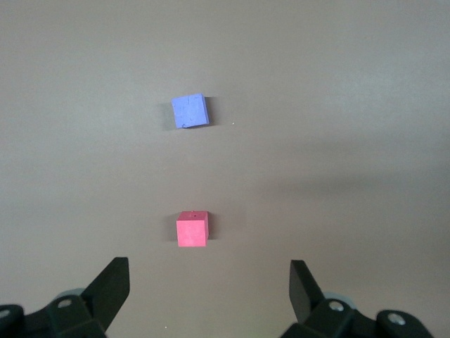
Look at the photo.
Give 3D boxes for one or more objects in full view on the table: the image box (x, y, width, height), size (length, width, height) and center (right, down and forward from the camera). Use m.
- pink cube: [176, 211, 33, 35], [0.066, 0.064, 0.058], [-0.067, 0.126, 0.602] m

